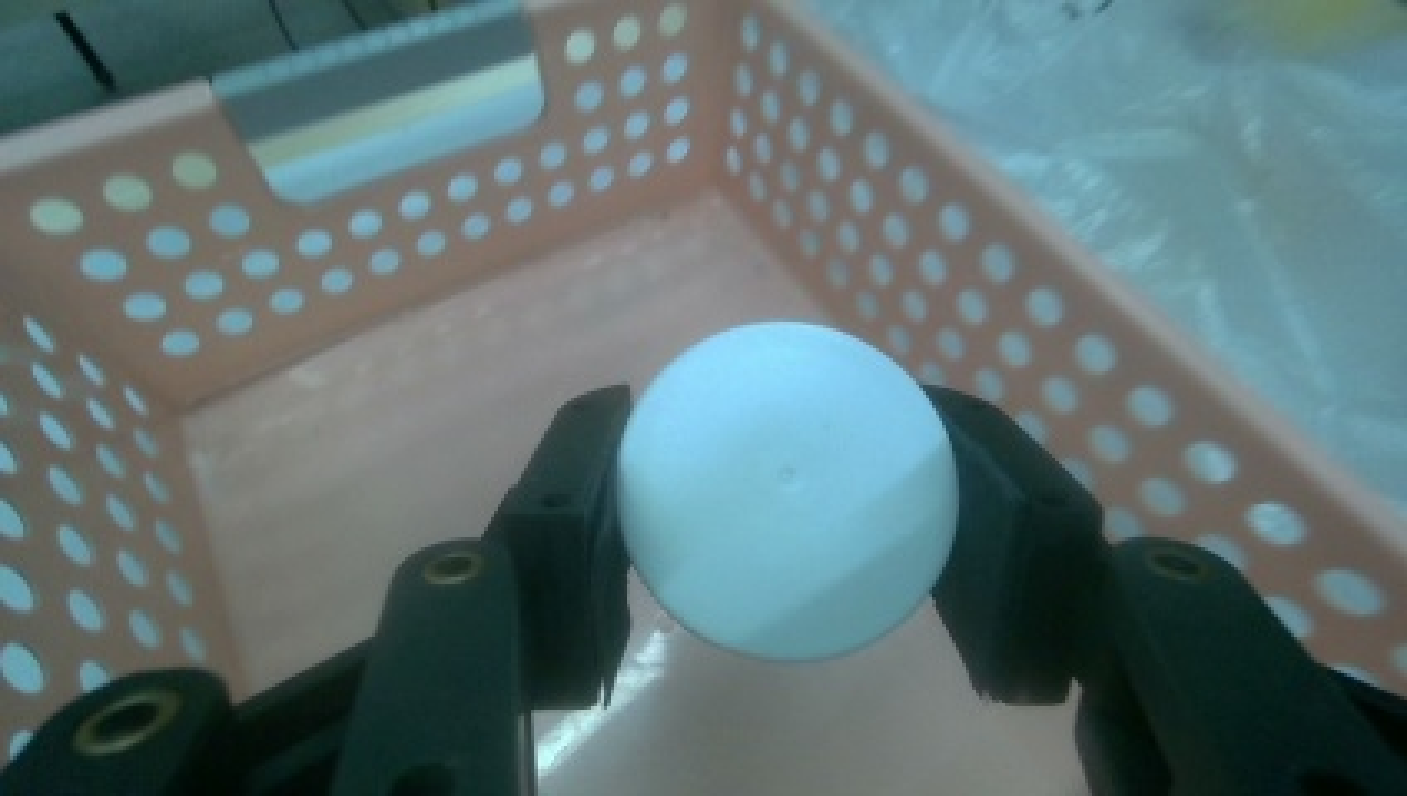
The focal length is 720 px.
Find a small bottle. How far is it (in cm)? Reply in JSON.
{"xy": [784, 492], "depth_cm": 7.9}
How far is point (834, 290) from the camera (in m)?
0.231
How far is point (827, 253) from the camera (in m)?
0.227
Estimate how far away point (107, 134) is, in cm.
16.5
